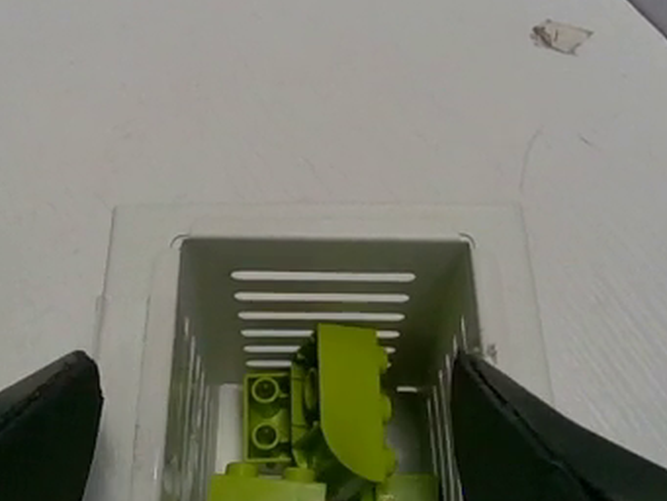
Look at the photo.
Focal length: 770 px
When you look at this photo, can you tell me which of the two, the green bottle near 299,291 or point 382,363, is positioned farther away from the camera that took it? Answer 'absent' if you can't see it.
absent
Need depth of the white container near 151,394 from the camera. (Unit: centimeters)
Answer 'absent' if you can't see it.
Roughly 17.2 cm
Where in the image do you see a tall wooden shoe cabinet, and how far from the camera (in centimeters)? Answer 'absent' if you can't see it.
absent
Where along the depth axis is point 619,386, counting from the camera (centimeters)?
Roughly 31.8 cm
